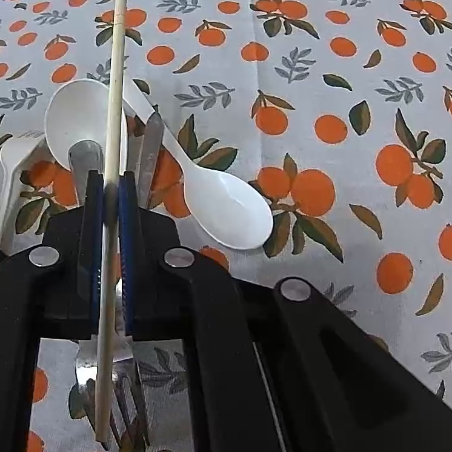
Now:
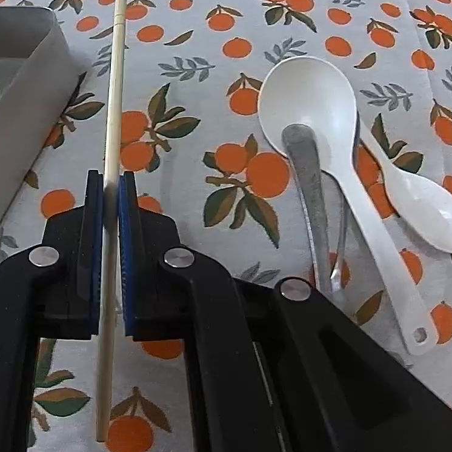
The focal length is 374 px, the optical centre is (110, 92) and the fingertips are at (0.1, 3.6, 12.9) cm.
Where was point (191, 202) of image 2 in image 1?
[7, 214]
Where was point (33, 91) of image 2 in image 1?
out of view
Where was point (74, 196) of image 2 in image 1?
out of view
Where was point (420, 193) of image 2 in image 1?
[222, 190]
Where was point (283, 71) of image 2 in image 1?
[65, 95]
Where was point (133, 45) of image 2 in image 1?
out of view
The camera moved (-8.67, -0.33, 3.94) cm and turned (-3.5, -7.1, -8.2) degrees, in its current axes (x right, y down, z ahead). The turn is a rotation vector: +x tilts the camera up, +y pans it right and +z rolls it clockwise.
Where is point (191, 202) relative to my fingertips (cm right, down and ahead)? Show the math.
Match in image 1: (7, 214)
Lens distortion: too large to triangulate
Estimated depth ≈ 18.5 cm
Right of the camera ≈ 4.2 cm
Down from the camera ≈ 5.7 cm
From the fingertips = (right, down, depth) - fingertips = (4.2, 5.7, 18.5) - (0.1, 3.6, 12.9) = (4.1, 2.1, 5.6) cm
If I closed now, would that point be between the fingertips? no
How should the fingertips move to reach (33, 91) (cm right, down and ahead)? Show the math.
Match in image 1: out of view, so can't triangulate
Estimated depth ≈ 22.1 cm
Right of the camera = (x - centre x) × depth / focal length = (33 - 110) × 22.1 / 374 = -4.5 cm
Down from the camera = (y - centre y) × depth / focal length = (91 - 92) × 22.1 / 374 = -0.1 cm
From the fingertips = (right, down, depth) - fingertips = (-4.5, -0.1, 22.1) - (0.1, 3.6, 12.9) = (-4.6, -3.7, 9.2) cm
If I closed now, would that point be between the fingertips? no
